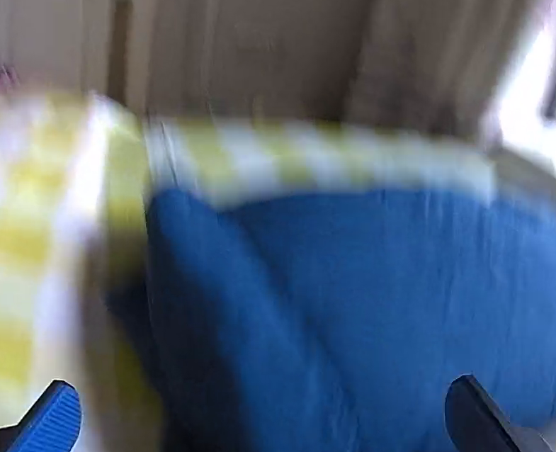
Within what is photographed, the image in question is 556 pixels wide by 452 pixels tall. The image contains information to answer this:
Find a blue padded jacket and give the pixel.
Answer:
(375, 317)

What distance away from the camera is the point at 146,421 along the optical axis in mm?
223

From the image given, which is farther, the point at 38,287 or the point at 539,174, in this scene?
the point at 539,174

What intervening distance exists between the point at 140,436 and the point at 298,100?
1384mm

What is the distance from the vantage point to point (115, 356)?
0.263 meters

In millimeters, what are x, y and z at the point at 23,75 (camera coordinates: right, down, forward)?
(-768, -477, 1117)

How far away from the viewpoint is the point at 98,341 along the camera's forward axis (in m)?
0.270

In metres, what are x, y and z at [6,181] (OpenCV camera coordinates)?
(-0.288, -0.053, 0.400)

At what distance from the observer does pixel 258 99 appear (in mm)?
1429

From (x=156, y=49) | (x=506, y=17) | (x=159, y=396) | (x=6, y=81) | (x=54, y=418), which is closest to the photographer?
(x=54, y=418)

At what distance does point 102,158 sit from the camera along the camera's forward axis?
547 mm

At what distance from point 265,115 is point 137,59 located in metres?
0.471

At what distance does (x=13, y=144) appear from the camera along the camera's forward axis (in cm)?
46.9

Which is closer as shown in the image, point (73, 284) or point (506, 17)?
point (73, 284)

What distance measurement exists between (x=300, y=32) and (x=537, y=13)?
814 millimetres

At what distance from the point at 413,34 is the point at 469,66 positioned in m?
0.336

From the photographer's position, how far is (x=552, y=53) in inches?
41.40

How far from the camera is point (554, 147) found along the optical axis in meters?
0.970
